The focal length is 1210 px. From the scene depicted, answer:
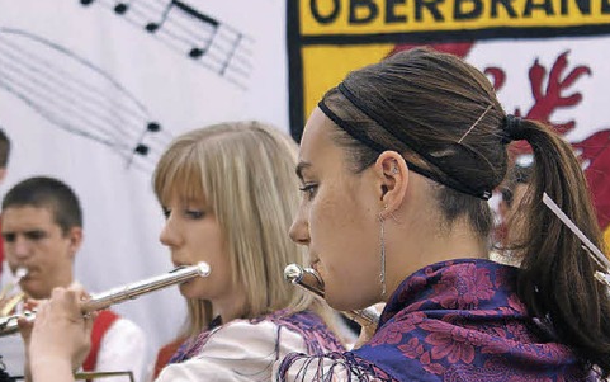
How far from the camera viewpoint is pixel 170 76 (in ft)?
14.4

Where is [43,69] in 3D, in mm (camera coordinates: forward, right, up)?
(4433, -961, 448)

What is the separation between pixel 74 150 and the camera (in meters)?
4.40

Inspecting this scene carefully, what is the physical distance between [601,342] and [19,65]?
10.9 feet

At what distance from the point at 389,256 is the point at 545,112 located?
2.73m

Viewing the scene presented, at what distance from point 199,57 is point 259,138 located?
1.83 meters

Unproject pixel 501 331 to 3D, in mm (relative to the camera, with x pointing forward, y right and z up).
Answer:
(1444, 233, -167)

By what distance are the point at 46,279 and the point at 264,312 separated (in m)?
2.11

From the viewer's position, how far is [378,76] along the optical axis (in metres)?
1.56

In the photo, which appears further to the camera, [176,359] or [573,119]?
[573,119]

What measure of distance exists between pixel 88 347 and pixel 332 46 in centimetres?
197

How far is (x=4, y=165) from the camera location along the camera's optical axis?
14.6 ft

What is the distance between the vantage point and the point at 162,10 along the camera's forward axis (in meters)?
4.38

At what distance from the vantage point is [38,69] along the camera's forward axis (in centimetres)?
444

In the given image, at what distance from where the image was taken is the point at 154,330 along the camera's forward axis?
437cm

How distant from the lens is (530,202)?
159 cm

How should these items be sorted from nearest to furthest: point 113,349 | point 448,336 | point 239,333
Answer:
1. point 448,336
2. point 239,333
3. point 113,349

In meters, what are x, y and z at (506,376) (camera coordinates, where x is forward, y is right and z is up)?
(1.41, 0.23, -0.21)

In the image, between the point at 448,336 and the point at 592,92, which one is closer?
the point at 448,336

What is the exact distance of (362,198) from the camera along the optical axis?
5.05ft

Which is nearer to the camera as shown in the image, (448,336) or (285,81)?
(448,336)

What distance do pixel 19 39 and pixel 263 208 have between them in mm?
2246

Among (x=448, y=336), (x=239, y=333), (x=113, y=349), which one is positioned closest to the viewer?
(x=448, y=336)
